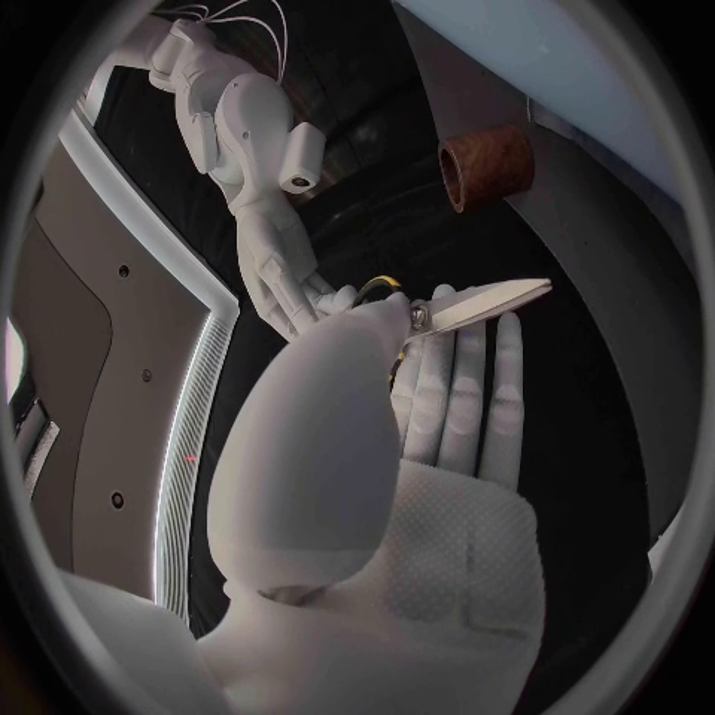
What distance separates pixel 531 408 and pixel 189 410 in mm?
1662

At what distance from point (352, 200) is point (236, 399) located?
115.8 cm

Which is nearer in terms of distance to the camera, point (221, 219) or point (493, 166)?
point (493, 166)

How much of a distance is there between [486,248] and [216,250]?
162.4 cm

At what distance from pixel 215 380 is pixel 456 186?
1574 mm

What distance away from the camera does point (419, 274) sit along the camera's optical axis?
0.713 meters

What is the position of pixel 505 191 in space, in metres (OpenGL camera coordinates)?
(0.194, 0.177, -0.190)

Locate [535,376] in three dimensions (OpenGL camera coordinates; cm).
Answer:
(44.7, -3.7, -39.6)

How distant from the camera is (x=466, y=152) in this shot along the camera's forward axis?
0.561ft

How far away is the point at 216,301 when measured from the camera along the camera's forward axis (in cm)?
129.8

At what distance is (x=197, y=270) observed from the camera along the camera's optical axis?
1149mm

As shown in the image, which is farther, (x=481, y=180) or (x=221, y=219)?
(x=221, y=219)

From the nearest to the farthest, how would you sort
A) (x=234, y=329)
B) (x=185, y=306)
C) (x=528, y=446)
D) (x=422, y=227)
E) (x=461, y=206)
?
(x=461, y=206), (x=528, y=446), (x=422, y=227), (x=185, y=306), (x=234, y=329)

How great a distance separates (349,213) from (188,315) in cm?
122.8

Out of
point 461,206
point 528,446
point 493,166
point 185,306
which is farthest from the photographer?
point 185,306

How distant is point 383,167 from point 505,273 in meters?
0.803

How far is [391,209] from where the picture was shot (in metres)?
0.928

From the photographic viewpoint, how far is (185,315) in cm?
108.3

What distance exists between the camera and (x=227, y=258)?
48.16 inches

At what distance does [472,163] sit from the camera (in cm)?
17.3

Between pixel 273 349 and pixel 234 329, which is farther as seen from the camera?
pixel 234 329

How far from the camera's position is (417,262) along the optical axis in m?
0.741

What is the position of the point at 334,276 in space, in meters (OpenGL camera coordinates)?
(-0.125, 0.329, -0.974)
